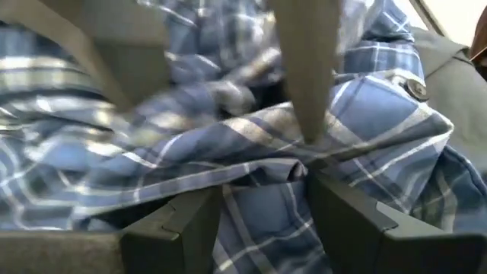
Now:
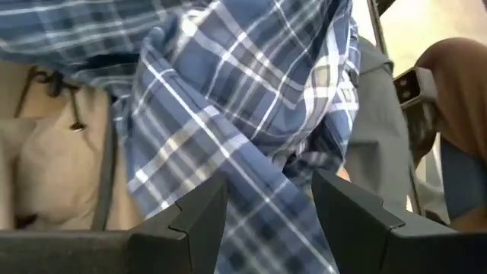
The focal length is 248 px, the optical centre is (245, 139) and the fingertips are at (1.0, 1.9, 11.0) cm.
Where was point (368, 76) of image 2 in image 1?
[437, 76]
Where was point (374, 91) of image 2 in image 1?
[454, 93]
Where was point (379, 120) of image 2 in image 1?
[479, 136]
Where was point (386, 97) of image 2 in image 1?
[475, 96]
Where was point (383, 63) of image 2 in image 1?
[456, 53]
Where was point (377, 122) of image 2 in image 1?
[476, 140]
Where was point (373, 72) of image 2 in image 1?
[443, 69]
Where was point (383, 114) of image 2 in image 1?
[482, 124]
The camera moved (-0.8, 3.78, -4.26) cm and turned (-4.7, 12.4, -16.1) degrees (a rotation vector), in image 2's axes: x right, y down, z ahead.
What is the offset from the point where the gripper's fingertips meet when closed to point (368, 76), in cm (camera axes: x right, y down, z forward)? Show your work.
In image 1: (437, 76)
Lens distortion: small
With the camera's turn undone = (437, 76) rotated by (4.7, -12.4, 16.1) degrees = (376, 107)
Disparity in y = 107 − 76 = 31 px
Pixels from centre = 107 − 139 = -32 px
Depth = (focal length × move down − pixels from centre × move ahead) ÷ disparity = (248 × 3.78 − (-32) × (-4.26)) ÷ 31 = (937.44 − 136.32) ÷ 31 = 801.12 ÷ 31 = 25.8 cm
Right of the camera ≈ 13.0 cm
Down from the camera ≈ -6.6 cm
From the fingertips = (right, down, depth) − fingertips = (13.0, -6.6, 25.8) − (1.0, 1.9, 11.0) = (12.0, -8.5, 14.8) cm
Between the fingers? no
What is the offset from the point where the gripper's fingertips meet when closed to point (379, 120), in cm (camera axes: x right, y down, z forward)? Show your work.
In image 1: (479, 136)
Lens distortion: small
With the camera's turn undone = (479, 136) rotated by (4.7, -12.4, 16.1) degrees = (389, 166)
Disparity in y = 166 − 120 = 46 px
Pixels from centre = 166 − 139 = 27 px
Depth = (focal length × move down − pixels from centre × move ahead) ÷ disparity = (248 × 3.78 − 27 × (-4.26)) ÷ 46 = (937.44 − (-115.02)) ÷ 46 = 1052.46 ÷ 46 = 22.9 cm
Right of the camera ≈ 12.6 cm
Down from the camera ≈ -1.8 cm
From the fingertips = (right, down, depth) − fingertips = (12.6, -1.8, 22.9) − (1.0, 1.9, 11.0) = (11.6, -3.7, 11.9) cm
Between the fingers? no
